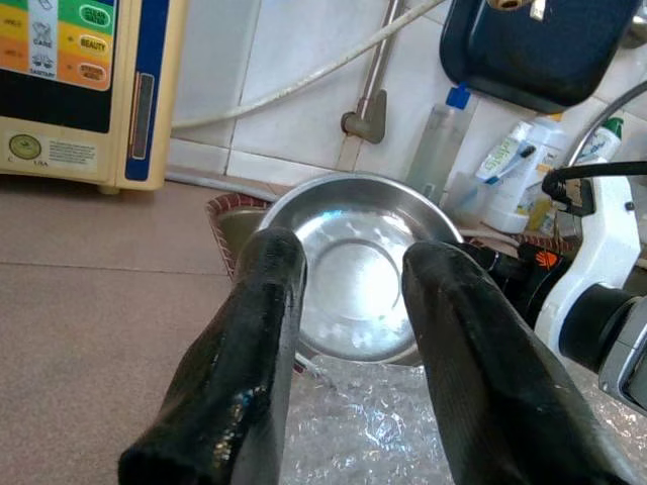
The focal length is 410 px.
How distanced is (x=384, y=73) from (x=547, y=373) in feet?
1.874

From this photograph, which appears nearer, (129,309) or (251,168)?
(129,309)

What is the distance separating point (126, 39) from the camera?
0.302m

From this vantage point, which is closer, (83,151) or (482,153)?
(83,151)

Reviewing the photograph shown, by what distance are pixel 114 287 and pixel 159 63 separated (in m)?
0.182

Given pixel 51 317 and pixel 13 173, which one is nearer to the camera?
pixel 51 317

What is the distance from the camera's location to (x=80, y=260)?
276 millimetres

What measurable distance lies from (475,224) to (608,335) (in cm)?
50.4

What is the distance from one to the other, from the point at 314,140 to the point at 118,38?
32.0 cm

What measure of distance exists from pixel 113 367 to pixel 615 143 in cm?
88.3

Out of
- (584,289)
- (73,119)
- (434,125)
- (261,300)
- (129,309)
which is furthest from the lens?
(434,125)

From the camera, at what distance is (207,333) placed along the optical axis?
0.065 metres

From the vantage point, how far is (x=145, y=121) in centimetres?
33.5

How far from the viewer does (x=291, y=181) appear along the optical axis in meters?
0.600

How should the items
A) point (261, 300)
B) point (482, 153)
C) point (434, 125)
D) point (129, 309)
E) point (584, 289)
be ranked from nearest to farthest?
point (261, 300), point (584, 289), point (129, 309), point (434, 125), point (482, 153)

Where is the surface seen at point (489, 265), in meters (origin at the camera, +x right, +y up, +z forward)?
(0.101, -0.014, 0.248)

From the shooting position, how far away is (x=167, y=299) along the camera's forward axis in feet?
0.870

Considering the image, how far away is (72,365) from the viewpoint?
0.195 metres

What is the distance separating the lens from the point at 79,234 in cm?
30.4

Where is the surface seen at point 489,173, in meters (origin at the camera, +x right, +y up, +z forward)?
(0.272, 0.114, 0.667)

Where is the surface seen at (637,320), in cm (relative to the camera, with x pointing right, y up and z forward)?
(14.5, -3.7, 18.6)

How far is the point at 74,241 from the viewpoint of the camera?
0.963 feet

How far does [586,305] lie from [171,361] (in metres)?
0.220
